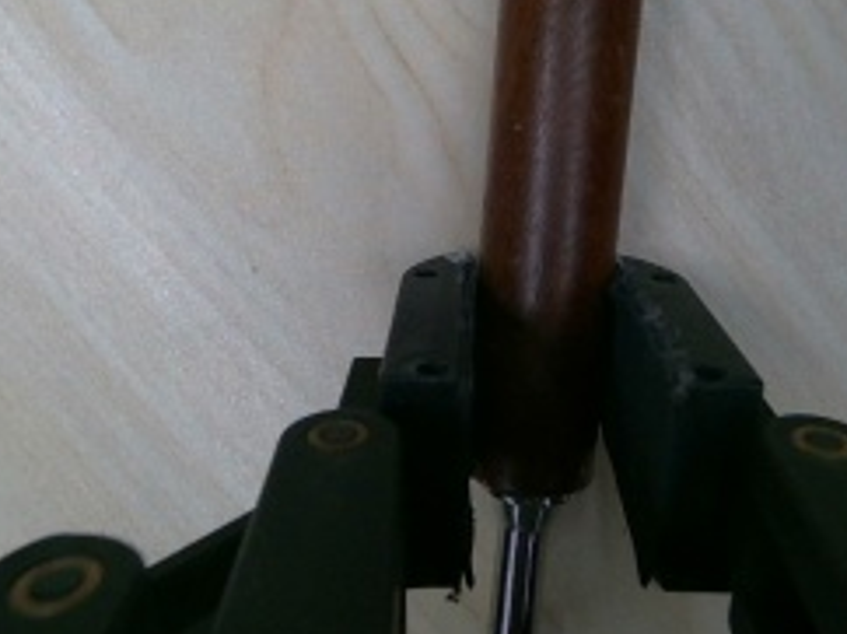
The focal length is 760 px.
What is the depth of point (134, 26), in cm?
10.8
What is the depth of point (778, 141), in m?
0.110
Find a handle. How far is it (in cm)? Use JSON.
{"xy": [565, 103], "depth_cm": 7.9}
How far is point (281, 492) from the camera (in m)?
0.059
